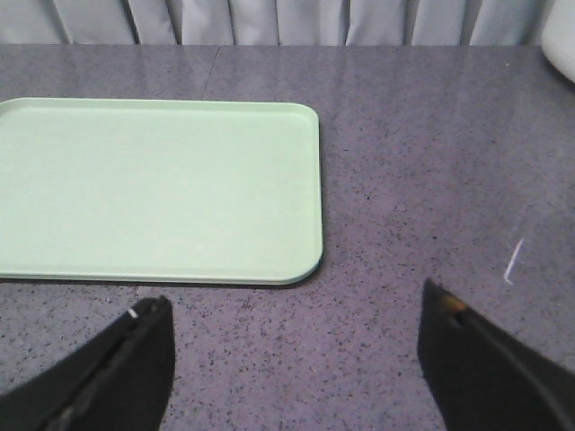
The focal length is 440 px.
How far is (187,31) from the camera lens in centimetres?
67.2

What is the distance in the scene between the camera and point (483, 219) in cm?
38.6

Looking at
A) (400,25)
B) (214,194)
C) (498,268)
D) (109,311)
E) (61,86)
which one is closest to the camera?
(109,311)

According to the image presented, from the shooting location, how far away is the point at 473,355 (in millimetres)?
86

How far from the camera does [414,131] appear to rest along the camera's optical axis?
494 millimetres

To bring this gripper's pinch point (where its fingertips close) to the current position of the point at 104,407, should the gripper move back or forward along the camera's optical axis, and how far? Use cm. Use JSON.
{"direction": "back", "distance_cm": 3.7}

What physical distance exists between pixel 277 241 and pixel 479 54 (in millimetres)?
472

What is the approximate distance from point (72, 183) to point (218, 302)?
204 millimetres

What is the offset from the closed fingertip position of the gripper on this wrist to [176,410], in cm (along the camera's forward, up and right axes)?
(14.8, -9.0, -6.7)

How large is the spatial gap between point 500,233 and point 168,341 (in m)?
0.336

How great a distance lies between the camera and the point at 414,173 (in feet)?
1.431

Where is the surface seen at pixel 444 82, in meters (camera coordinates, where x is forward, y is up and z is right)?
(0.582, 0.161, 0.209)

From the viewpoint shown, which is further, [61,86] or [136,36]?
[136,36]

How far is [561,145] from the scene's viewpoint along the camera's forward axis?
0.471m

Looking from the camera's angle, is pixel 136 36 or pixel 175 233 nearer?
pixel 175 233

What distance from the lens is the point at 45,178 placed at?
42.7 centimetres

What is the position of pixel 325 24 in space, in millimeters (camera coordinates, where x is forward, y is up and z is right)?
(658, 267, 61)

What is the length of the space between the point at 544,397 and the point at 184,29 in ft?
2.284

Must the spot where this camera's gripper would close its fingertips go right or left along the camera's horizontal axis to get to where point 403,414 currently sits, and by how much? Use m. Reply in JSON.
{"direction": "right", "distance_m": 0.067}

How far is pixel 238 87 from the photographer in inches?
22.59

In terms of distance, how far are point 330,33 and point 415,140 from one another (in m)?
0.271

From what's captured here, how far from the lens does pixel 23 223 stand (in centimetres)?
38.2

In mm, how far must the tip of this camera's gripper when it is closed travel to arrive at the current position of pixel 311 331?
195

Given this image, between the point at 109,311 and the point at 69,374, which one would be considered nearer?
the point at 69,374

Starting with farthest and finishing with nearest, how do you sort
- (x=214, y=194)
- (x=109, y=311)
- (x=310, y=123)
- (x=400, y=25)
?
1. (x=400, y=25)
2. (x=310, y=123)
3. (x=214, y=194)
4. (x=109, y=311)

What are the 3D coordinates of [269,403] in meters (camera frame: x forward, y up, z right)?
(0.267, -0.119, -0.009)

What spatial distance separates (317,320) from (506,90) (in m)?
0.424
